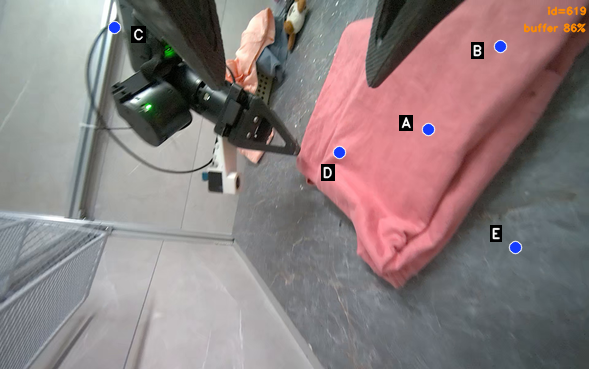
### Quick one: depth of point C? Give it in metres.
around 0.630 metres

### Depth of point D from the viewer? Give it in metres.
around 0.270 metres

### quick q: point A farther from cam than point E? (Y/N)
Y

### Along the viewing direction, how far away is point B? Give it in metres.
around 0.151 metres

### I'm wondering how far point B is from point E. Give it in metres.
around 0.134 metres

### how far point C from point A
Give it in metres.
around 0.909 metres

